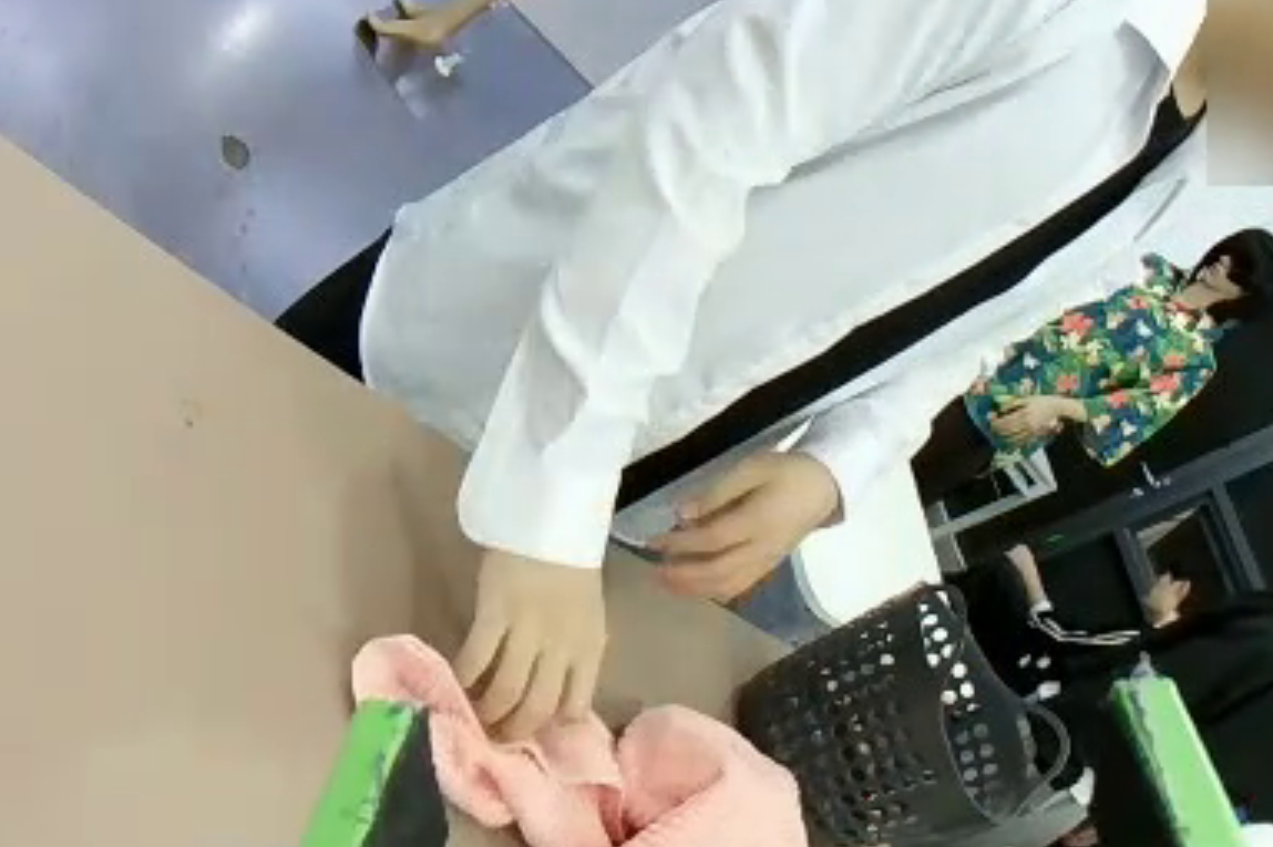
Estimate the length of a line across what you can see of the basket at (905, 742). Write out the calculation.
Actual span ≈ 21.9 cm
Opposite edges: (831, 632), (957, 836)
Span in pixels = sqrt((957 - 831)^2 + (836 - 632)^2) = 240 px
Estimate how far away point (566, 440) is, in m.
0.71
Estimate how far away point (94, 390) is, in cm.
57.7
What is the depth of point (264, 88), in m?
2.31
